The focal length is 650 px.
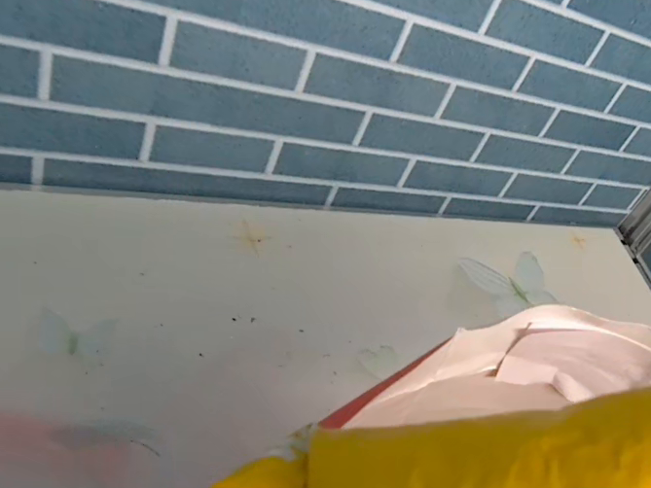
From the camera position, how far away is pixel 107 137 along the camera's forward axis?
521 mm

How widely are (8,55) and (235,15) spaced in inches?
5.01

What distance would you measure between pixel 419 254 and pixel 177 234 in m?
0.200

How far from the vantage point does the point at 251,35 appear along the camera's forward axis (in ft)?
1.600

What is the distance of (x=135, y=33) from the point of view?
47.2 centimetres

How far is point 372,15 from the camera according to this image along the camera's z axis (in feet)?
1.628

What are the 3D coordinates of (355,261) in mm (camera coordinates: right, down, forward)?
(30, 16, 566)

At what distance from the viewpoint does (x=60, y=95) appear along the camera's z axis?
19.38 inches

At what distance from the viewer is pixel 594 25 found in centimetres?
54.8

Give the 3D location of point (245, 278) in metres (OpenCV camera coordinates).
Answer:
(-0.050, 0.026, 0.518)

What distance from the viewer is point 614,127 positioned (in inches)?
25.71

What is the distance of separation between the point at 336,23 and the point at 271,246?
6.42 inches

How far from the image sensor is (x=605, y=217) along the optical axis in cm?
77.1

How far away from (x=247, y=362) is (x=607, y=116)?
42.4 centimetres

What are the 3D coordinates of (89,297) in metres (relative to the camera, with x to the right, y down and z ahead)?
(-0.137, 0.035, 0.474)

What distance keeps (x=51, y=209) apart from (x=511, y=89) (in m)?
0.357

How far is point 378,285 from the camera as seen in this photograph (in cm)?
55.6
